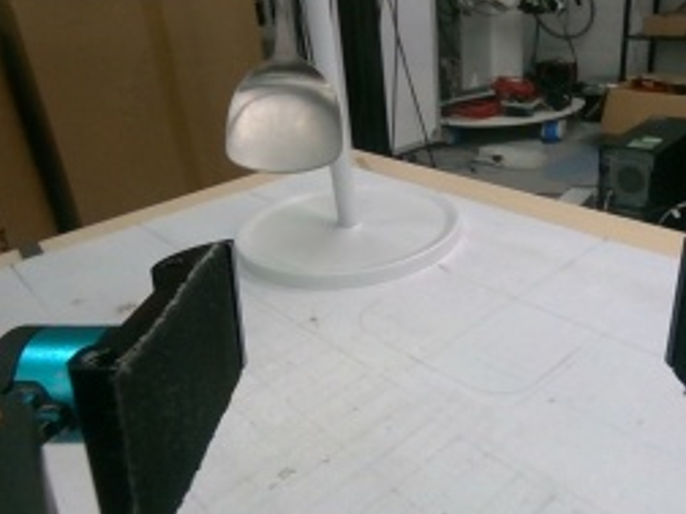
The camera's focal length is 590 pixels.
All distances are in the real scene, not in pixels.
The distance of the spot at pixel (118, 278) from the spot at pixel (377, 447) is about 0.32 metres.
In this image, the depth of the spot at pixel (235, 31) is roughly 2.10 metres.
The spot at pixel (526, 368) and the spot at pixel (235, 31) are 2.01 metres apart.
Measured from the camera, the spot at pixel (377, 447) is 0.31 metres away.
